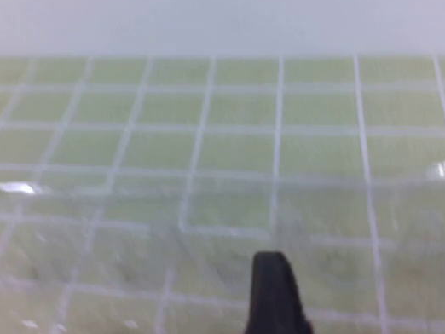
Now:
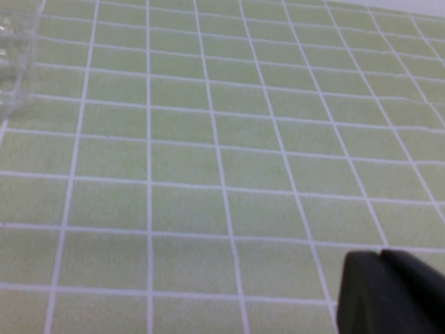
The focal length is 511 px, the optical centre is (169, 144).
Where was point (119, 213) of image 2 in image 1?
out of view
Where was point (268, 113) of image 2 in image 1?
out of view
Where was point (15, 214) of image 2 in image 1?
out of view
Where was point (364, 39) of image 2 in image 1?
out of view
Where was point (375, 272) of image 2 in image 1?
on the gripper
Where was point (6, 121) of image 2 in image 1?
out of view
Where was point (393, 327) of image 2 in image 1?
on the gripper
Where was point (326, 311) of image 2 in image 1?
out of view
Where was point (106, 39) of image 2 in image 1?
out of view
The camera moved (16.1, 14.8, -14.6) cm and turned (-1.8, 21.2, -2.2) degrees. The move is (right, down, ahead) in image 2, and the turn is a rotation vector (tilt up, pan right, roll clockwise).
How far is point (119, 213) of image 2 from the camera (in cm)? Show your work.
Same point in image 1: out of view, so can't triangulate
Depth: about 29.6 cm
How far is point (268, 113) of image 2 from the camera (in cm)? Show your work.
Same point in image 1: out of view, so can't triangulate
Depth: about 38.8 cm
